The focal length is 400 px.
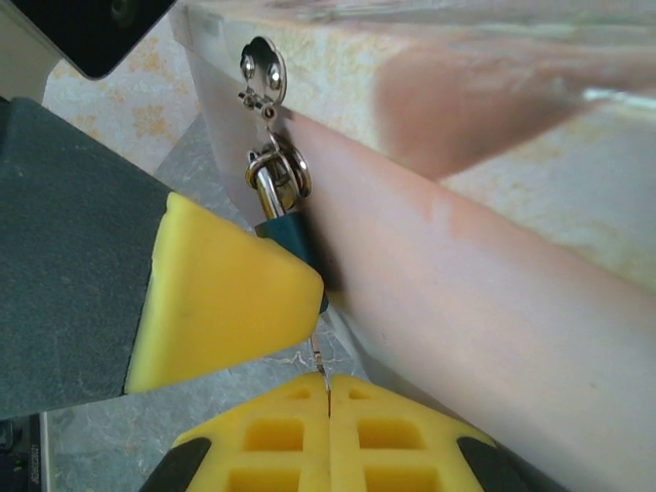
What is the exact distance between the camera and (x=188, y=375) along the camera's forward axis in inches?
2.81

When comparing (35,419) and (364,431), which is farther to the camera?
(35,419)

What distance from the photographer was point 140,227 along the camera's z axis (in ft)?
0.23

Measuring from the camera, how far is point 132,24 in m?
0.12

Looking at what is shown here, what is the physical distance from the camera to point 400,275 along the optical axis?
0.228ft

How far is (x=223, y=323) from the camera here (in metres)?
0.07

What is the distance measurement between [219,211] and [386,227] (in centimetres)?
36.6

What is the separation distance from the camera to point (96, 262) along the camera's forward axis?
67mm

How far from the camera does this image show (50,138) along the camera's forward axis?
6.8cm

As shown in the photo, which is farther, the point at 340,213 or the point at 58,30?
the point at 58,30

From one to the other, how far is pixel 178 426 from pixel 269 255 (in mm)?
271

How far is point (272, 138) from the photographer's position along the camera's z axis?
0.09 m

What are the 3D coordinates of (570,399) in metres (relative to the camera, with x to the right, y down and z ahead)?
(0.028, 0.019, 0.047)

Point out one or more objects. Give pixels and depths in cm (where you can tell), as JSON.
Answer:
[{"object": "padlock", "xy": [295, 238], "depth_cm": 9.3}, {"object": "pink tin", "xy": [492, 287], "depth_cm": 5.2}, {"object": "key", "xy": [321, 364]}, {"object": "hasp", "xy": [263, 67], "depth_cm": 8.0}]

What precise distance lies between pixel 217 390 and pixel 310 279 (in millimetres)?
237

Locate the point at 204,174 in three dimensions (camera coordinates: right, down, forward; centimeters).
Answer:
(-15.2, -8.1, 47.6)

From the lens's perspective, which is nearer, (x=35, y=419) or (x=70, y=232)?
(x=70, y=232)

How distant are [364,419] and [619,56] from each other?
6.3cm
